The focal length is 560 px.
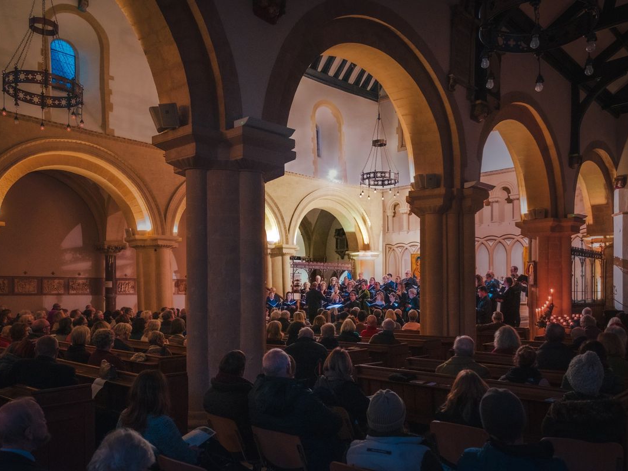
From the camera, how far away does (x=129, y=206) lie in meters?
15.6

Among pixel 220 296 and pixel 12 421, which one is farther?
pixel 220 296

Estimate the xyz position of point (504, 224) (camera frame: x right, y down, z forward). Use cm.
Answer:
(701, -40, 2100)

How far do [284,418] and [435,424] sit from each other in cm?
96

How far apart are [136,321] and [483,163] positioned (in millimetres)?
15779

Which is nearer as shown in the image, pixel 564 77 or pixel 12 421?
pixel 12 421

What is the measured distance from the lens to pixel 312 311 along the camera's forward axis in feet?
47.4

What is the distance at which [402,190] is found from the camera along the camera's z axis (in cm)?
2365

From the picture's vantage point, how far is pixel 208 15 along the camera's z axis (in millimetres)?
5802

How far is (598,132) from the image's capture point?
15.3 meters

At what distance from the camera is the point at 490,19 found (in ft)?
25.0

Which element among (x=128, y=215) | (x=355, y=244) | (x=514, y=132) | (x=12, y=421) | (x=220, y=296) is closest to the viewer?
(x=12, y=421)

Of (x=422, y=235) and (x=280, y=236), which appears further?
(x=280, y=236)

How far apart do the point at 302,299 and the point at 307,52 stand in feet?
43.8

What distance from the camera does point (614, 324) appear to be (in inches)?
316

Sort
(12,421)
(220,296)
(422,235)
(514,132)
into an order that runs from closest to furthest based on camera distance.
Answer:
1. (12,421)
2. (220,296)
3. (422,235)
4. (514,132)

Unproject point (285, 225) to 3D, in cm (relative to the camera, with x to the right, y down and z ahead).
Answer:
(-101, -34, 1967)

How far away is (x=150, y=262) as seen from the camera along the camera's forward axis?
15785mm

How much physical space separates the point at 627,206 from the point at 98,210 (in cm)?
1580

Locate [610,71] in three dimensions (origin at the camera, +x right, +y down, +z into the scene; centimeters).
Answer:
(673, -372, 1297)

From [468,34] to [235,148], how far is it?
634cm

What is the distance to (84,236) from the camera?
18.1 metres

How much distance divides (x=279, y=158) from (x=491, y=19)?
3.75m
